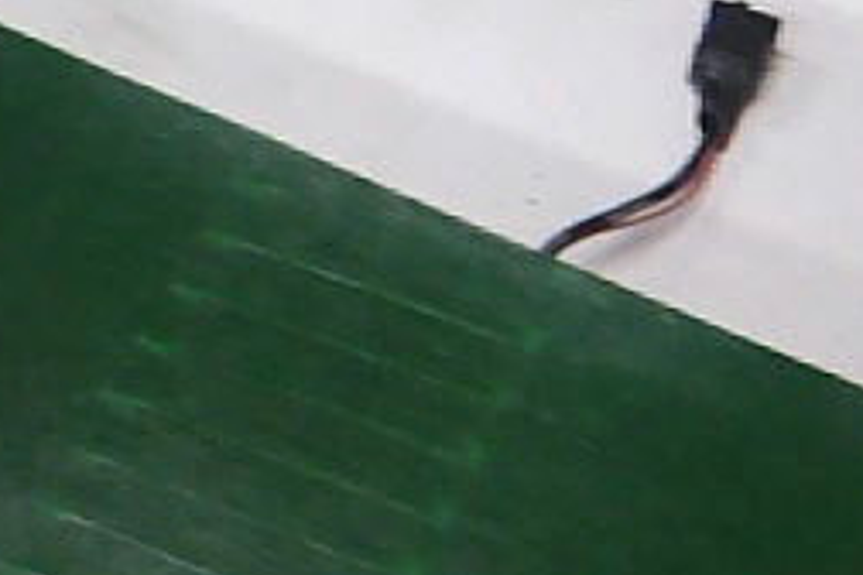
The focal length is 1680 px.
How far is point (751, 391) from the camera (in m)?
0.354
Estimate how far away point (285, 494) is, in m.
0.349
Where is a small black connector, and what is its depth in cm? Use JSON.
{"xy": [738, 42], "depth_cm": 46.2}
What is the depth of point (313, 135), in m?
0.470
